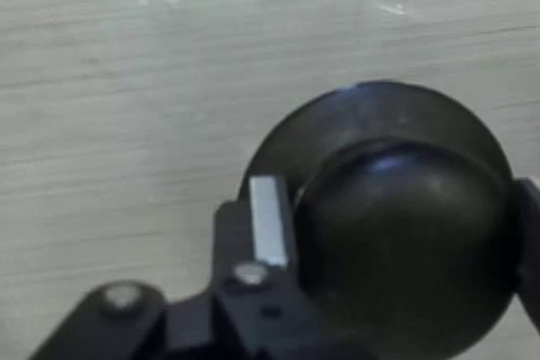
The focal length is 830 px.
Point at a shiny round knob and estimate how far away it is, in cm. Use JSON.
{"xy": [408, 287], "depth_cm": 15.5}
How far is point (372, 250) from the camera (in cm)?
15.3
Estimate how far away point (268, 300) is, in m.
0.120
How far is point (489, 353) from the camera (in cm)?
29.0
